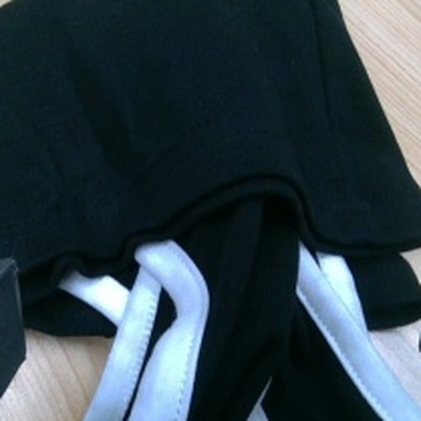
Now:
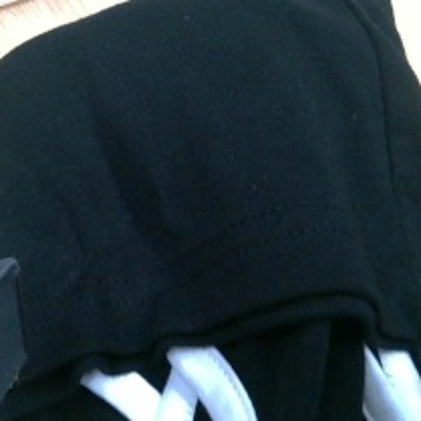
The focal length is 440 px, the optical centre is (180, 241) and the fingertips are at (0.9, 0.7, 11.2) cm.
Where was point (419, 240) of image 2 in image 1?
[353, 169]
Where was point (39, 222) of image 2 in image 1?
[22, 154]
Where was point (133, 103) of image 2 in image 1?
[102, 48]
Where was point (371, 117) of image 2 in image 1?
[308, 63]
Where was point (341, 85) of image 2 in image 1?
[281, 33]
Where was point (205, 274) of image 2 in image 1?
[163, 179]
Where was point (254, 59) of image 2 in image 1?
[204, 8]
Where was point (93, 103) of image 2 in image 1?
[67, 51]
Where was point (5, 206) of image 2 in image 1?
out of view
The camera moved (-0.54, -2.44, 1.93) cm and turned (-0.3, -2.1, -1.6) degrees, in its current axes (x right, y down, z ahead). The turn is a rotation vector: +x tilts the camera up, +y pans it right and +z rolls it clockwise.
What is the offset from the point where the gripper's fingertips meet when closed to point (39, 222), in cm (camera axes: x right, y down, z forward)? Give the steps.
In image 1: (22, 154)
Lens distortion: small
With the camera's turn undone = (22, 154) rotated by (0.3, 2.1, 1.6) degrees = (42, 149)
Disparity in y = 149 - 222 = -73 px
Pixels from centre = 149 - 241 = -92 px
Depth = (focal length * move down - pixels from centre * move ahead) / disparity = (440 * (-2.44) - (-92) * 1.93) / (-73) = (-1073.6 - (-177.56)) / (-73) = -896.04 / (-73) = 12.3 cm
Right of the camera = (x - centre x) * depth / focal length = (39 - 180) * 12.3 / 440 = -3.9 cm
Down from the camera = (y - centre y) * depth / focal length = (222 - 241) * 12.3 / 440 = -0.5 cm
From the fingertips = (right, down, depth) - fingertips = (-3.9, -0.5, 12.3) - (0.9, 0.7, 11.2) = (-4.8, -1.2, 1.1) cm
Between the fingers? maybe
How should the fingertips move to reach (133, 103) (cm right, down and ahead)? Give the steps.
In image 1: (102, 48)
Lens distortion: small
With the camera's turn undone = (102, 48) rotated by (0.3, 2.1, 1.6) degrees = (124, 44)
Disparity in y = 44 - 103 = -59 px
Pixels from centre = 44 - 241 = -197 px
Depth = (focal length * move down - pixels from centre * move ahead) / disparity = (440 * (-2.44) - (-197) * 1.93) / (-59) = (-1073.6 - (-380.21)) / (-59) = -693.39 / (-59) = 11.8 cm
Right of the camera = (x - centre x) * depth / focal length = (133 - 180) * 11.8 / 440 = -1.3 cm
Down from the camera = (y - centre y) * depth / focal length = (103 - 241) * 11.8 / 440 = -3.7 cm
From the fingertips = (right, down, depth) - fingertips = (-1.3, -3.7, 11.8) - (0.9, 0.7, 11.2) = (-2.2, -4.4, 0.6) cm
Between the fingers? no
